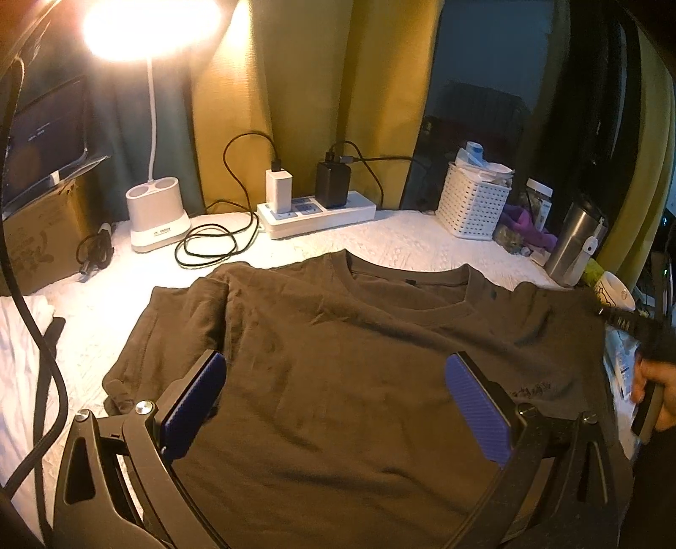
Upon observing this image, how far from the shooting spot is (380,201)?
0.460m

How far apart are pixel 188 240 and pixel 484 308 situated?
41.4cm

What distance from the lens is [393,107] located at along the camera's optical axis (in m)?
0.323

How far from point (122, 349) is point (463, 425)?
1.088 ft

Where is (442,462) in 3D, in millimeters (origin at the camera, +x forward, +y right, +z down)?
(156, 85, 146)

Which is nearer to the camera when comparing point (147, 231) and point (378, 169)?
point (147, 231)

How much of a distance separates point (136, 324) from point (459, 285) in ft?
1.278

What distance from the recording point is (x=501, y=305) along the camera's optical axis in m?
0.287

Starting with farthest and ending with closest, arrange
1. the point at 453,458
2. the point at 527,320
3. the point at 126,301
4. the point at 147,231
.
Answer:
the point at 147,231 > the point at 527,320 > the point at 126,301 > the point at 453,458

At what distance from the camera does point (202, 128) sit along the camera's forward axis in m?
0.293

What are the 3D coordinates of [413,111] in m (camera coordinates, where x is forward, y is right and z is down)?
(0.311, 0.113, -0.248)

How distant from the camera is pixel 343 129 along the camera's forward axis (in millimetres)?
369

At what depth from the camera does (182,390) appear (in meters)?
0.072

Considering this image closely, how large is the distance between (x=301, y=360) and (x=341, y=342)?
4.3cm

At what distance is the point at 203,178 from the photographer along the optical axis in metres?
0.358

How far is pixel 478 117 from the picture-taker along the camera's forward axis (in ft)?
1.375

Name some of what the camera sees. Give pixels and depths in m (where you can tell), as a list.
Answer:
- dark brown T-shirt (338, 359): 0.226 m
- cardboard box (38, 237)
- lit desk lamp (156, 211): 0.318 m
- white basket (473, 203): 0.382 m
- power strip (317, 211): 0.384 m
- steel tumbler (575, 241)

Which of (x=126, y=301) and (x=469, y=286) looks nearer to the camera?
(x=126, y=301)
